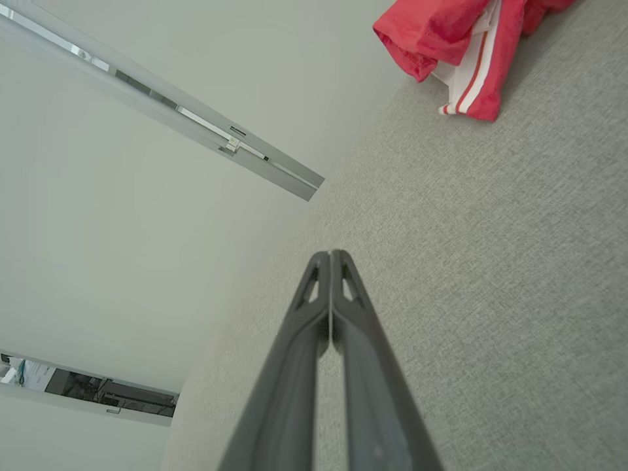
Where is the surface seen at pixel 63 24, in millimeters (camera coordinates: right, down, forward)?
(-456, -384, 562)

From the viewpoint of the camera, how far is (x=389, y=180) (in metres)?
0.31

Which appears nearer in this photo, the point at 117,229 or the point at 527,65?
the point at 527,65

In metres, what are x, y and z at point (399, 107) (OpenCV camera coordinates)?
(0.098, -0.149, 0.370)

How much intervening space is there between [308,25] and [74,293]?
946 millimetres

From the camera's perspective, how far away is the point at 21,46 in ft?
1.89

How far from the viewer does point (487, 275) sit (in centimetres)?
18.2

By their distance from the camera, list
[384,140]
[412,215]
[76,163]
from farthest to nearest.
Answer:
[76,163]
[384,140]
[412,215]

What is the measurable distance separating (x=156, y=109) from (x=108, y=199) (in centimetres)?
26.5

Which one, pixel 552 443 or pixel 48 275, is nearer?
pixel 552 443

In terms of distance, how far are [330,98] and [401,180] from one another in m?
0.47

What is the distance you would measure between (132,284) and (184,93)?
1.877 feet

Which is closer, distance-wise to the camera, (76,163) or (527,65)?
(527,65)

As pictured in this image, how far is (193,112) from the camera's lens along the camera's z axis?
688 mm

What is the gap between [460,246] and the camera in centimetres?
20.5

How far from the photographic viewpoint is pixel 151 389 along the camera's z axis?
122.8cm

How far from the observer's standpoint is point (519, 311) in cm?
16.1

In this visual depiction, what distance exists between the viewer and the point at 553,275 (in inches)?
6.06

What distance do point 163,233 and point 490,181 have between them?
815 mm

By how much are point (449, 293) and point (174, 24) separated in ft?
2.21

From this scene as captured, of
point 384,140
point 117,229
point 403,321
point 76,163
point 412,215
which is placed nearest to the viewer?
point 403,321

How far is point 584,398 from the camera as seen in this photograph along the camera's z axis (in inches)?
5.01

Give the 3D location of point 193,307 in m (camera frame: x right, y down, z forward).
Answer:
(-0.378, 0.225, 1.006)
